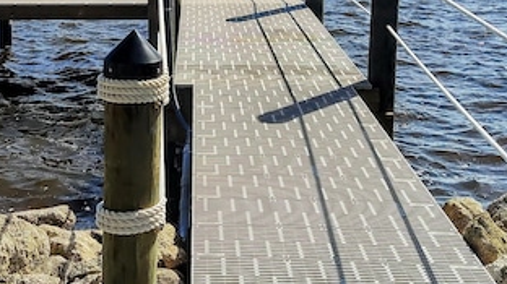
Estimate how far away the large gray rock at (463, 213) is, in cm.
527.0
